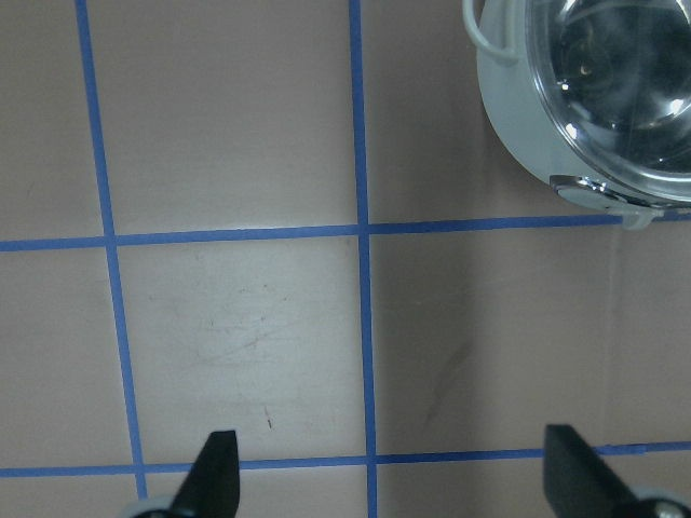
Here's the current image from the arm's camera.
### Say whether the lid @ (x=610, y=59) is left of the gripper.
no

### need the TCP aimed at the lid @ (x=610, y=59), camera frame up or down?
up

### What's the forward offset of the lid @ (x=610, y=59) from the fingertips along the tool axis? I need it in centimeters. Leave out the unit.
26.0

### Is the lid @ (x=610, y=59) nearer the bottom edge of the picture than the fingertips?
no

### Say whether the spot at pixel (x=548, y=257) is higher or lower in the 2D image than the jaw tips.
higher

